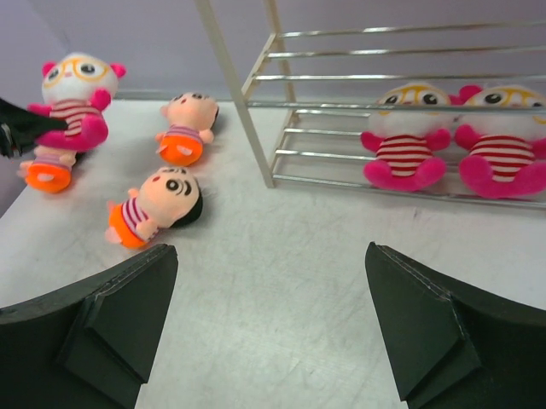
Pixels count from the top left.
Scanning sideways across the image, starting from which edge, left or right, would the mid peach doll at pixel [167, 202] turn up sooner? left
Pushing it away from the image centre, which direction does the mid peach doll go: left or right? left
